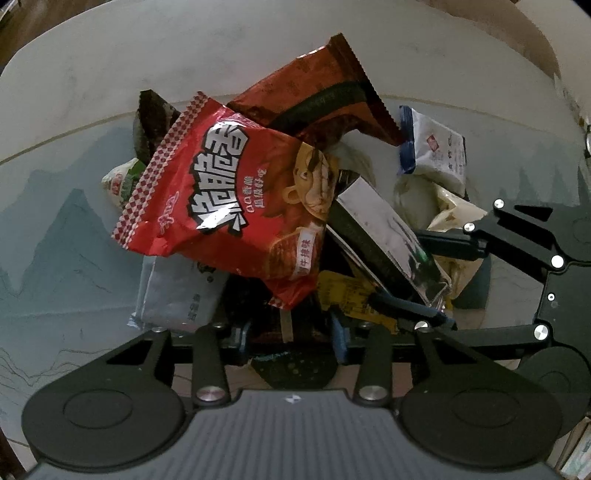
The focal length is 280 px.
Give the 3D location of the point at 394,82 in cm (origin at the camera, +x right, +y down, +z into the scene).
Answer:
(8.9, -14.6, 19.9)

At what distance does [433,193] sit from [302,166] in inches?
5.11

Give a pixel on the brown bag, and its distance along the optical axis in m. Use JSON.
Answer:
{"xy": [314, 92], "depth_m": 0.130}

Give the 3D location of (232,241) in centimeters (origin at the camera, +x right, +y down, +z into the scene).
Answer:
(-2.3, -0.3, 10.7)

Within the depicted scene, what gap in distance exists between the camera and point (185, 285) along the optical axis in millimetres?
134

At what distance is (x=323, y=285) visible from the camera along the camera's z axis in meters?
0.161

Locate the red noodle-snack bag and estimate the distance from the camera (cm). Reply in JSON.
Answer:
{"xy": [229, 199], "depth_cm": 11.1}

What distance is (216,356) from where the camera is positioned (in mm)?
78

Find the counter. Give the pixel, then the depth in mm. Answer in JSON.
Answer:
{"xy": [92, 66], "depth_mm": 149}

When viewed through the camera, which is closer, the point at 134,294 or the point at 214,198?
the point at 214,198

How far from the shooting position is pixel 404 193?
193 millimetres

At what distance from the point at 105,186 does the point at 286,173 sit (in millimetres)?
116

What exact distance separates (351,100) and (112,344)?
0.208m

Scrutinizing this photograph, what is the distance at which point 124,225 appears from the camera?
3.98 inches

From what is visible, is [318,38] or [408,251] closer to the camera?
[408,251]

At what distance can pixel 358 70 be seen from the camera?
134 mm

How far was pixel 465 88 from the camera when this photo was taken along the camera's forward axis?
0.219 metres

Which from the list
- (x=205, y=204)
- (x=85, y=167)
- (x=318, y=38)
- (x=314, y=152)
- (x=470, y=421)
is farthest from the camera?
(x=318, y=38)

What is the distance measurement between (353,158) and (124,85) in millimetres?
185

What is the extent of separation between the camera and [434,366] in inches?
2.70

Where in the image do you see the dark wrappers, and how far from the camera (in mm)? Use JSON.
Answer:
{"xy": [295, 365], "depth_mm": 168}
